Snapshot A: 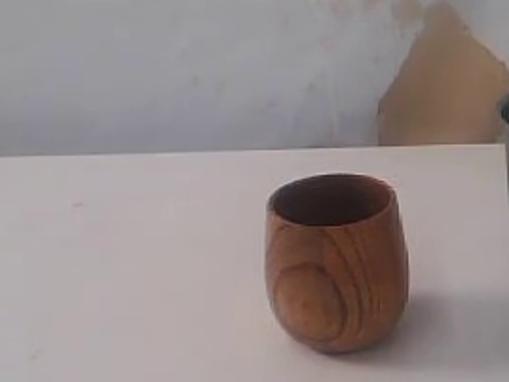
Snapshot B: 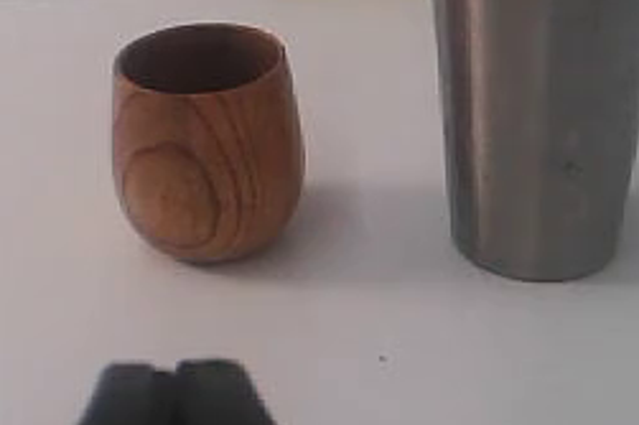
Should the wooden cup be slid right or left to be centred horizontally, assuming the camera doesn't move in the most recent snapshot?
Right
